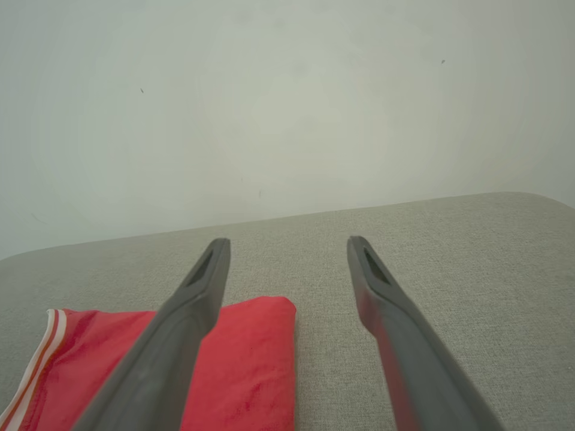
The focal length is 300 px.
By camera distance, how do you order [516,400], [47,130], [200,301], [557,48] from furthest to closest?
[47,130]
[557,48]
[516,400]
[200,301]

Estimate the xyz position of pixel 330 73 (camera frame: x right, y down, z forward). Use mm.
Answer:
(80, -258, 555)

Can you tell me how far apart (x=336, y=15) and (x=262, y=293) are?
48.7cm

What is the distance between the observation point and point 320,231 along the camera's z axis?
1.357 ft

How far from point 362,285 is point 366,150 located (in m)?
0.55

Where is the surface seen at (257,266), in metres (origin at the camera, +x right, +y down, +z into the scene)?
(-0.035, 0.061, 0.353)

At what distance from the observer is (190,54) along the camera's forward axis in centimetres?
57.4

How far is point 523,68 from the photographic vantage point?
0.51 m

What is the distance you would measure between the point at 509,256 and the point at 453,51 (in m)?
0.40

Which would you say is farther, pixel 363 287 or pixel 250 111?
pixel 250 111

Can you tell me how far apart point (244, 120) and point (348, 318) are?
47.0 centimetres

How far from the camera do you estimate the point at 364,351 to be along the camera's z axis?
0.22 meters

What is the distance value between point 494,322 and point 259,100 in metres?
0.52

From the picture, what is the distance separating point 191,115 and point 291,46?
0.23 meters

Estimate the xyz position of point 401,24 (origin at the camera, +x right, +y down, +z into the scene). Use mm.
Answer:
(194, -325, 514)

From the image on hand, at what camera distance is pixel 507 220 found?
1.187 feet

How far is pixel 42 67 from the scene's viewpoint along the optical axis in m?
0.62

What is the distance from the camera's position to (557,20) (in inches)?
18.87

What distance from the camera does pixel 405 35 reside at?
0.52m

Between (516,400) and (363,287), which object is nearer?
(363,287)

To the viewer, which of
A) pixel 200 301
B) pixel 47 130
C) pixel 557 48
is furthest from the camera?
pixel 47 130

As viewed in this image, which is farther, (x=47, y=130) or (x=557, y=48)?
(x=47, y=130)

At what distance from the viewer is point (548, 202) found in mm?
404
